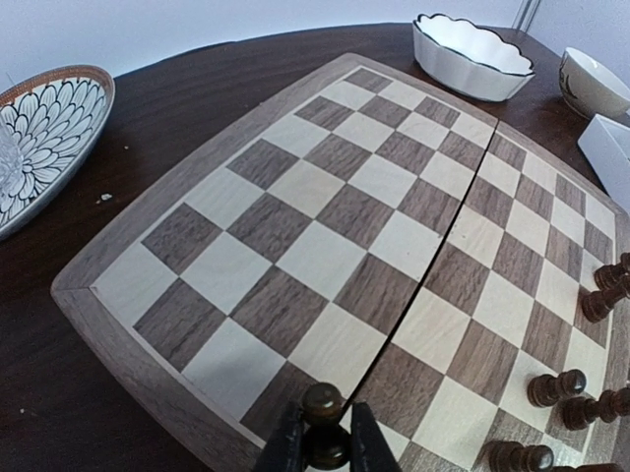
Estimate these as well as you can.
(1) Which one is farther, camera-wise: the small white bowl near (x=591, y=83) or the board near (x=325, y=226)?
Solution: The small white bowl
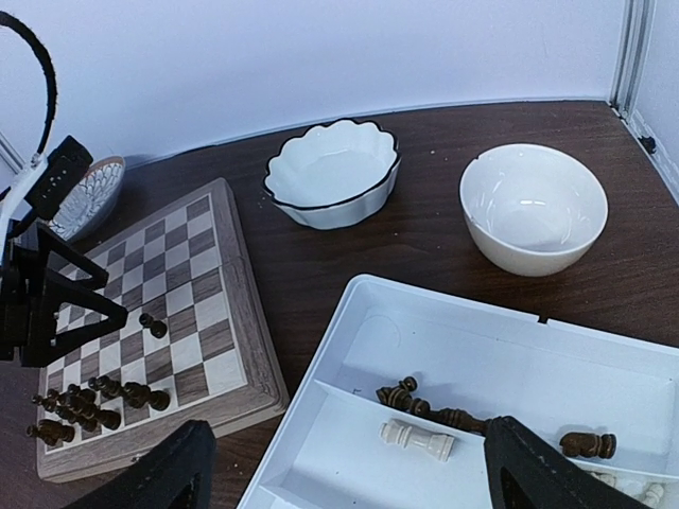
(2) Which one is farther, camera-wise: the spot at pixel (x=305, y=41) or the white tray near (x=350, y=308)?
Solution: The spot at pixel (x=305, y=41)
